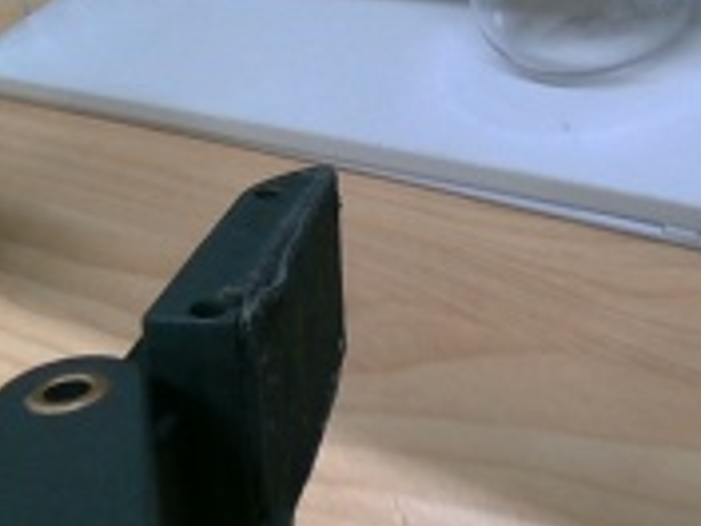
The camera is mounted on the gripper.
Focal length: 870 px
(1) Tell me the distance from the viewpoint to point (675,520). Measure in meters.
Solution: 0.169 meters
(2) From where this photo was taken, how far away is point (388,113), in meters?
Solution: 0.275 meters
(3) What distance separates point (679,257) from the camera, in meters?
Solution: 0.215 meters
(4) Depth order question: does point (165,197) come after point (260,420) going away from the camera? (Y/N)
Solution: Y
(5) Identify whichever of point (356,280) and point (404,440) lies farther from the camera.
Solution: Point (356,280)
